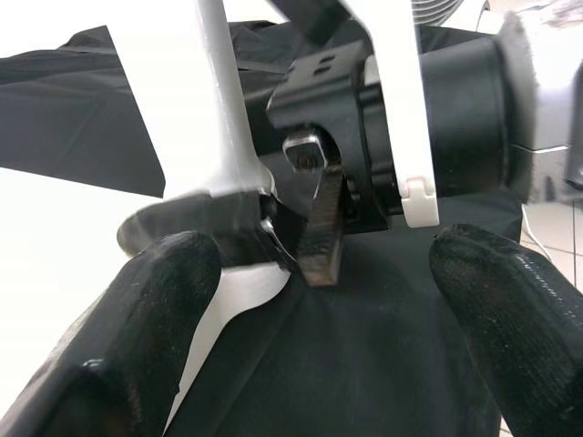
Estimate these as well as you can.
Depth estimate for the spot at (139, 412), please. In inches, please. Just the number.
2.4

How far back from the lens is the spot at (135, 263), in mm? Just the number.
74

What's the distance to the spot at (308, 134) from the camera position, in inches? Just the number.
4.0

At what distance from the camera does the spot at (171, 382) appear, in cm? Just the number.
7.1

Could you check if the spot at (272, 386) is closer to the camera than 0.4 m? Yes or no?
yes

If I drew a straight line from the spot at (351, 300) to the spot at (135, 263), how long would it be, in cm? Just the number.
11.3

